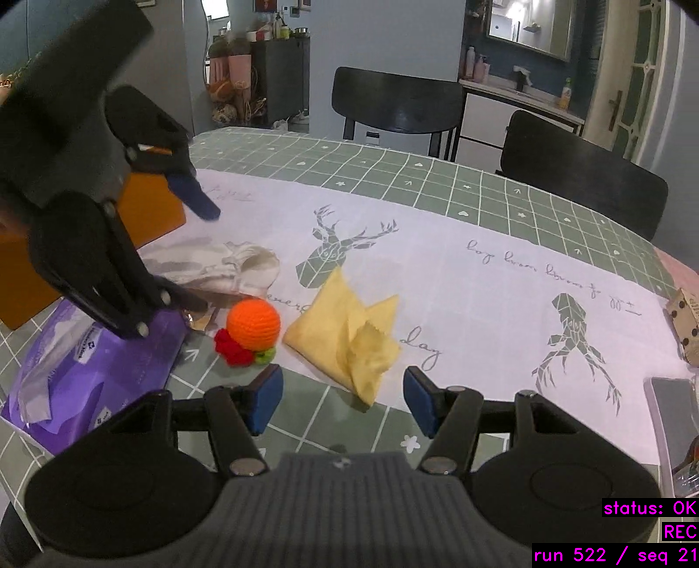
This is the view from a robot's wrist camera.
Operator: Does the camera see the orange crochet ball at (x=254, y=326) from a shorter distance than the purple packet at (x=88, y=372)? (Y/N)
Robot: N
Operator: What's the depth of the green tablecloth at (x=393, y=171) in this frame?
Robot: 0.522 m
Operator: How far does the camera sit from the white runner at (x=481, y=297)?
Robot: 0.313 m
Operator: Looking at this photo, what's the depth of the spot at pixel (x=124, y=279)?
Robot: 0.146 m
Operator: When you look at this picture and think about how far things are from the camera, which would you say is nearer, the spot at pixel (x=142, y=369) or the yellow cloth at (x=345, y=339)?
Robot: The spot at pixel (x=142, y=369)
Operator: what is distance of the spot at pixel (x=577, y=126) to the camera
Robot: 1.326 m
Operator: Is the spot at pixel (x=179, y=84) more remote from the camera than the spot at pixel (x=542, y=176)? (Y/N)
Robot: Y
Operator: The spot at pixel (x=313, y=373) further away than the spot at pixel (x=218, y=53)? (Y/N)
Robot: N
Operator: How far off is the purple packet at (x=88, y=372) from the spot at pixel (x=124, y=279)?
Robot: 0.064 m
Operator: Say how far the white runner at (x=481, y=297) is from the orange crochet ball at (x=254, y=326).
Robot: 0.221 m
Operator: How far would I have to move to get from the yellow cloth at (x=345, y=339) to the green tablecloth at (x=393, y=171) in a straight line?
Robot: 0.372 m
